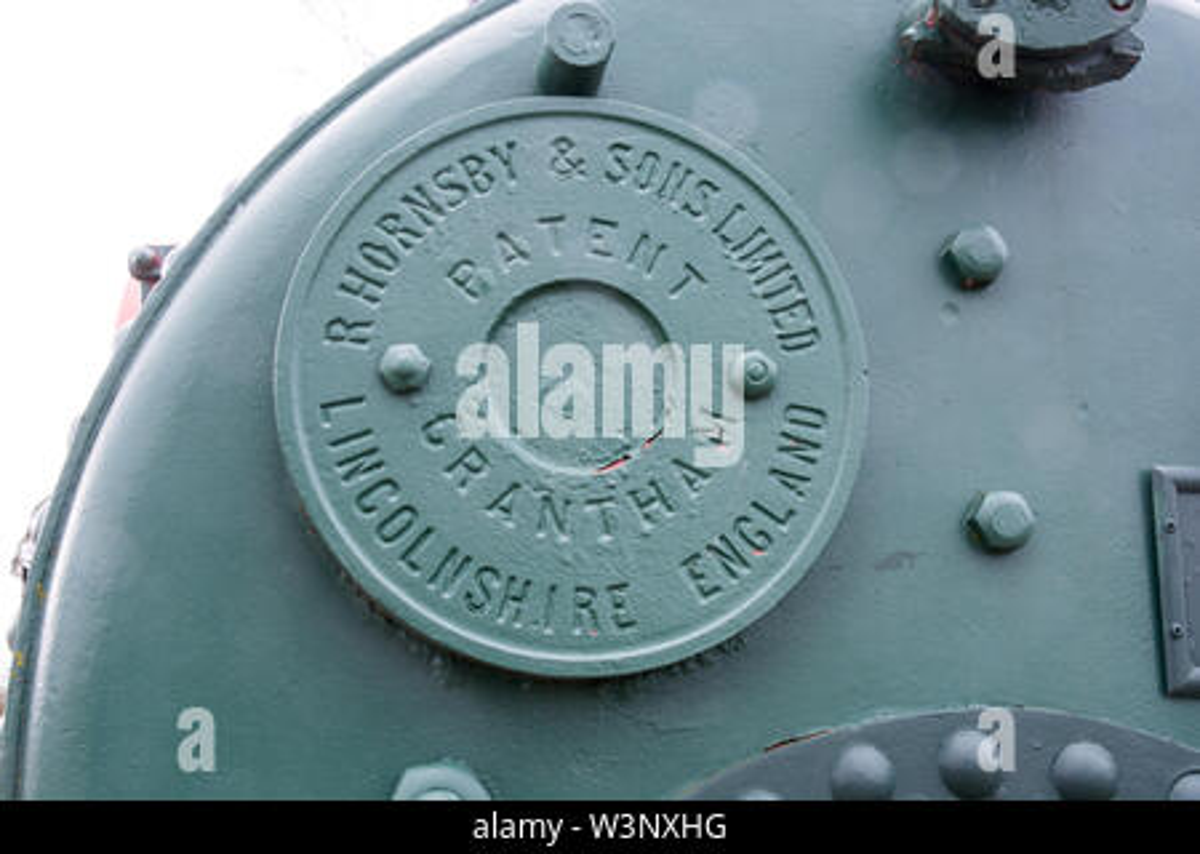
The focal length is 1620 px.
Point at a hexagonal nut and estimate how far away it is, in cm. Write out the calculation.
Location: (441, 783)
Endpoints: (398, 785), (489, 793)
Size in the image = √((489 - 398)² + (793 - 785)²) = 91 px
True size ≈ 4.6 cm
Depth = focal length × true size / size in the image = 1620 × 4.6 / 91 = 81.9 cm
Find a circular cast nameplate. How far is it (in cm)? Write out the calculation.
Location: (556, 308)
Endpoints: (305, 254), (833, 521)
Size in the image = √((833 - 305)² + (521 - 254)²) = 592 px
True size ≈ 31.1 cm
Depth = focal length × true size / size in the image = 1620 × 31.1 / 592 = 85.1 cm
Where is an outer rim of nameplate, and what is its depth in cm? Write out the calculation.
Location: (478, 639)
Endpoints: (276, 377), (862, 441)
Size in the image = √((862 - 276)² + (441 - 377)²) = 589 px
True size ≈ 30.2 cm
Depth = focal length × true size / size in the image = 1620 × 30.2 / 589 = 83.1 cm
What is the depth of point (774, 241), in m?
0.880
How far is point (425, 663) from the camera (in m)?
0.844
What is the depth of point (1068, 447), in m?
0.915
